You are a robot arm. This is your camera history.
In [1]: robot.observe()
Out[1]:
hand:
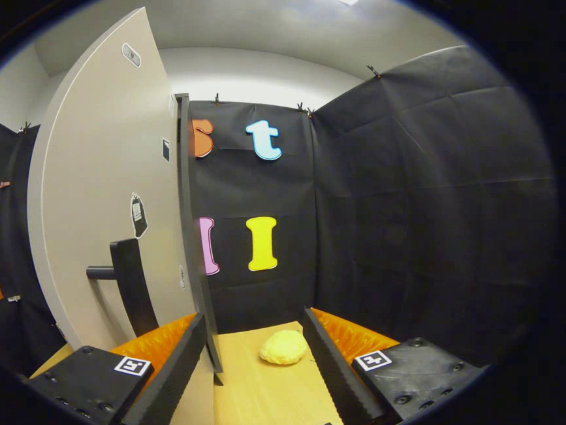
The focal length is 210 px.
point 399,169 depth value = 73.1 cm
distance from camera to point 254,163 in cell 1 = 111.4 cm
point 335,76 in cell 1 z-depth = 150.3 cm
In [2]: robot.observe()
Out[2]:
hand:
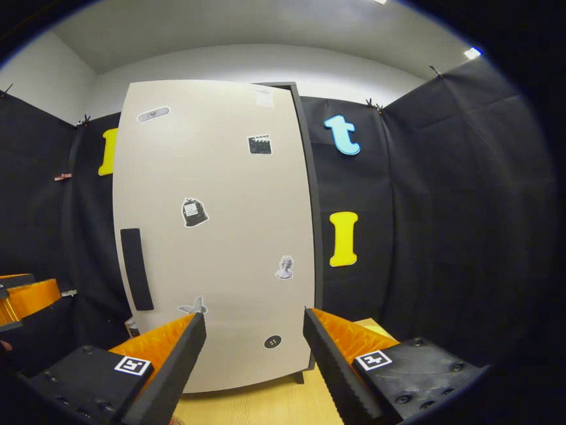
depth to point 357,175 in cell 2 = 115.4 cm
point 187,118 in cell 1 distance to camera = 41.4 cm
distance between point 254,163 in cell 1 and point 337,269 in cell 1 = 81.9 cm
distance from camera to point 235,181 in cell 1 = 105.8 cm
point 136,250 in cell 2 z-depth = 23.9 cm
